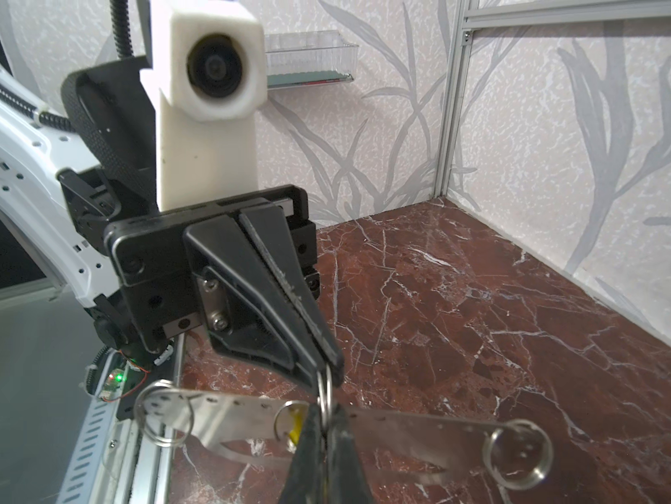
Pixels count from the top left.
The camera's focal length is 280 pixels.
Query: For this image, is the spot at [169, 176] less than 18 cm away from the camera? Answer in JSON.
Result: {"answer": true}
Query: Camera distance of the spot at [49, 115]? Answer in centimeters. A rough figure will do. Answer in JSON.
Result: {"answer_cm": 25}
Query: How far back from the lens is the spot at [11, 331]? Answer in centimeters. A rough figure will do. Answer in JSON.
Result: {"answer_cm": 53}
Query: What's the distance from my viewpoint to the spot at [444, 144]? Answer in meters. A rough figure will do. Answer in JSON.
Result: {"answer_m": 0.81}
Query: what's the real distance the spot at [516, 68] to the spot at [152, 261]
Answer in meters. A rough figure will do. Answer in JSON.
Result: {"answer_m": 0.75}
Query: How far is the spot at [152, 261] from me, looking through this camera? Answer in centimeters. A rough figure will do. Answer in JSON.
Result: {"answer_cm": 12}
